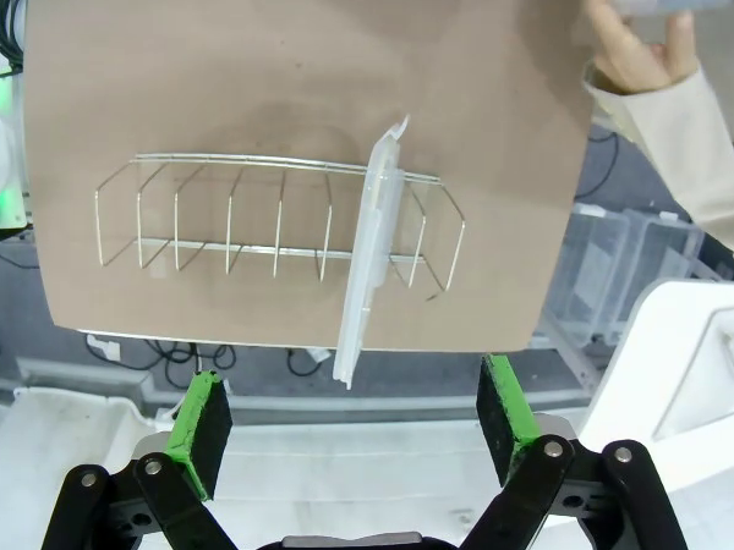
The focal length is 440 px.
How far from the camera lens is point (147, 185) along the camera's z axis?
15.77 inches

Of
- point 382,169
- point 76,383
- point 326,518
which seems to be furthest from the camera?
point 76,383

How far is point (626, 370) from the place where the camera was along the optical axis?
0.608 metres

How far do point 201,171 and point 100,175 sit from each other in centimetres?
11.1

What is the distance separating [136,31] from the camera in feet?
1.100

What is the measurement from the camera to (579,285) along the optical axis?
1553 mm

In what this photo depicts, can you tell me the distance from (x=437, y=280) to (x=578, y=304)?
4.350ft

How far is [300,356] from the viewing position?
5.432ft

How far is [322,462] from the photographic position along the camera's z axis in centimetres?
154.2

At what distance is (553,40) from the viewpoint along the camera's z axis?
1.247 feet

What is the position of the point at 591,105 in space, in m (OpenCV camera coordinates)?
(0.241, -0.182, 0.412)

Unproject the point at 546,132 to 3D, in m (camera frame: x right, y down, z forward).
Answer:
(0.187, -0.149, 0.422)

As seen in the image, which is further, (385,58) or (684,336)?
(684,336)

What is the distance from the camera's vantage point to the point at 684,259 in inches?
60.08

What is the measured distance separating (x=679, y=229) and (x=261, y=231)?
1.754 metres

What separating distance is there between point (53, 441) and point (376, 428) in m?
1.266

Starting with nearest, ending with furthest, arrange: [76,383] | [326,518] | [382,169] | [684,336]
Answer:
[382,169], [684,336], [326,518], [76,383]

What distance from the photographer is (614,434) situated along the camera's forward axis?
0.679 metres

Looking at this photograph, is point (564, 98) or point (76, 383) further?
point (76, 383)

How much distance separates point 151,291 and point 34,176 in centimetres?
18.8

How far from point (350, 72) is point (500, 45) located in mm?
150

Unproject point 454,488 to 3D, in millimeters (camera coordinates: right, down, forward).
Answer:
(318, 778, 1472)
